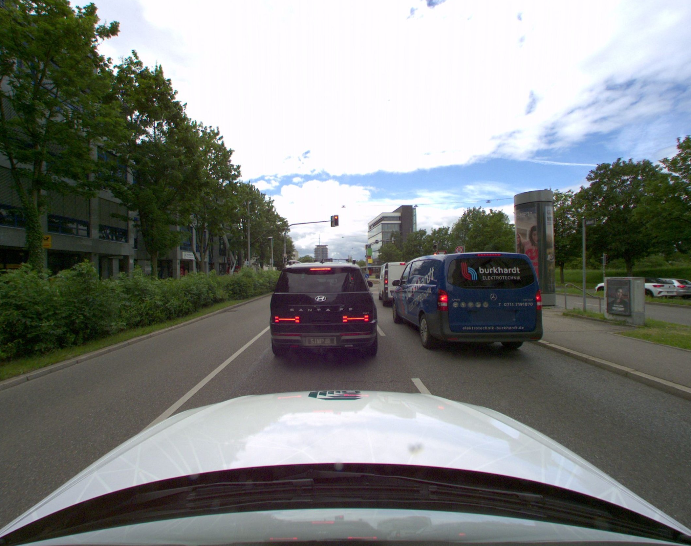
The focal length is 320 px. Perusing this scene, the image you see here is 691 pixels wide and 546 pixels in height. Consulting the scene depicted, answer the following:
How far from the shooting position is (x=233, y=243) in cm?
4284

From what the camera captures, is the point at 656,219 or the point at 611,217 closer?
the point at 656,219

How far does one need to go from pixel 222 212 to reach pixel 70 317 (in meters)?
21.3

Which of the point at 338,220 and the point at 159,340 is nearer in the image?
the point at 159,340

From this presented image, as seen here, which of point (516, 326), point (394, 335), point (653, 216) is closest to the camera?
point (516, 326)

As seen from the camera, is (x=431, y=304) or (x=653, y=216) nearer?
(x=431, y=304)

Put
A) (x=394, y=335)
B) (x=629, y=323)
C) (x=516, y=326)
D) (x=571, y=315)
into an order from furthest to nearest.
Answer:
(x=571, y=315), (x=629, y=323), (x=394, y=335), (x=516, y=326)

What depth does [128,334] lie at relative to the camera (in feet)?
26.1

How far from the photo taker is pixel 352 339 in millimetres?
5001

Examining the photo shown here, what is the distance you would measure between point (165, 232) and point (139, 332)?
12277mm

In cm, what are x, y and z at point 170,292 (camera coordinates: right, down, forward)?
(-598, 65, 1057)

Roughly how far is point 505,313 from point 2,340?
28.8ft

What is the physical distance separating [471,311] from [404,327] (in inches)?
125

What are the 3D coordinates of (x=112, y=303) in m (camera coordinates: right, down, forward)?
(-5.79, 0.76, 7.60)

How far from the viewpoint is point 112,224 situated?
21.8 m

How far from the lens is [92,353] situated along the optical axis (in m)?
6.28

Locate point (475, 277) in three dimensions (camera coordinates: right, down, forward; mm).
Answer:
(2240, 73, 5641)

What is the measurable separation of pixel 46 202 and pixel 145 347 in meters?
9.83

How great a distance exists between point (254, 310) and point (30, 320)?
27.8 ft

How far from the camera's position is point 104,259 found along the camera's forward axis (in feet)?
80.3

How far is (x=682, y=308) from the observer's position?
17871mm

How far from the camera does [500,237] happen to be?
45287 mm

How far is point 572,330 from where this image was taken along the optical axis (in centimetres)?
764
